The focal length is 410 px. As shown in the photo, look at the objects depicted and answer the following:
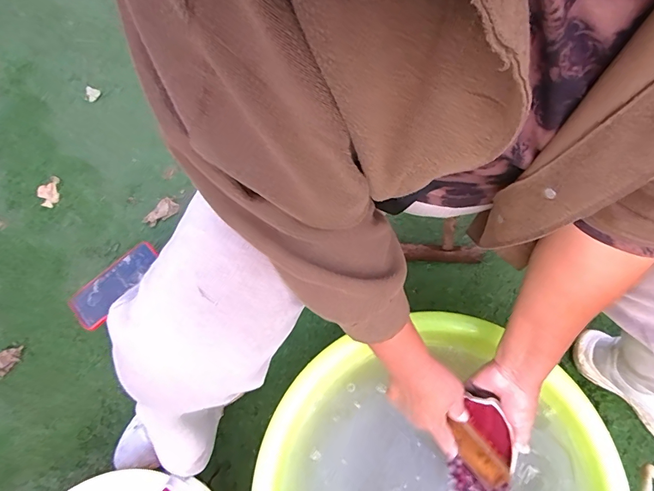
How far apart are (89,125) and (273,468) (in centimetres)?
95.1

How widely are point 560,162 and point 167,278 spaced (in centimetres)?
31.7

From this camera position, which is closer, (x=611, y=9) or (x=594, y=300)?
(x=611, y=9)

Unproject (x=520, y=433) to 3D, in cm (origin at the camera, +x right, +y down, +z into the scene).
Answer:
(24.5, 23.8, 49.1)

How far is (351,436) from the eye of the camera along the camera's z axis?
0.597m

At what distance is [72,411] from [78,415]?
17mm

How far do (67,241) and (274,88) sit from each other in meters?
0.931

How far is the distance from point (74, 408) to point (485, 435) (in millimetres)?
740

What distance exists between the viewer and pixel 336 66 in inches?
6.80

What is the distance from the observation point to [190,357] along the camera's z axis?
34.7 cm

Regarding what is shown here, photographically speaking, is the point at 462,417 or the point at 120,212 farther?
the point at 120,212

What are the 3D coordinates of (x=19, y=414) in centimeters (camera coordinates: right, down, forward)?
(-57.1, 31.7, 82.7)

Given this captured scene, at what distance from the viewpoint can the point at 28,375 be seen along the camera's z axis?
854 mm

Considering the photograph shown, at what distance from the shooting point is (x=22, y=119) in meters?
1.123

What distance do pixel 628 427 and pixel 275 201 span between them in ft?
2.564

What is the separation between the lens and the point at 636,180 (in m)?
0.215

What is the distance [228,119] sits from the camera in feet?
0.731

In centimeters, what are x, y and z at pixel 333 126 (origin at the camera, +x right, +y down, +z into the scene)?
(0.4, -5.9, 20.5)

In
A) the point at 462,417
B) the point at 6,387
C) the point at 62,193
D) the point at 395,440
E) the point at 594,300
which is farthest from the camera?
the point at 62,193

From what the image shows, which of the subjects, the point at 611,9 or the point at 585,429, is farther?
the point at 585,429

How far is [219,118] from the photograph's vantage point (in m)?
0.221

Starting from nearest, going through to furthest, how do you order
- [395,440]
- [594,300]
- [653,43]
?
1. [653,43]
2. [594,300]
3. [395,440]

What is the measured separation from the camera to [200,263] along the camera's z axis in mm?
361
